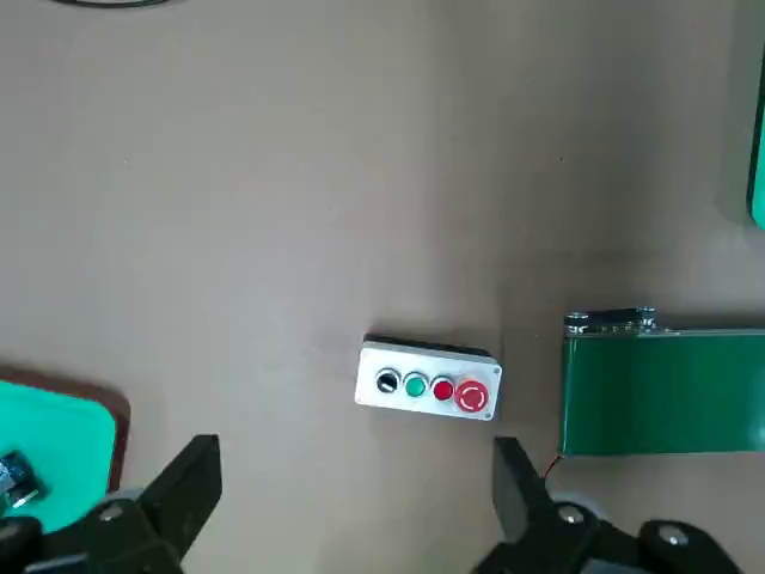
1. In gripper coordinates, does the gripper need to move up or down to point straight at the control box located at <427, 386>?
Down
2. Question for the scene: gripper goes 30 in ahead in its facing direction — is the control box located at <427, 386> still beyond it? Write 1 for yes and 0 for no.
0
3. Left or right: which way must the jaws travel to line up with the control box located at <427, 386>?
Right
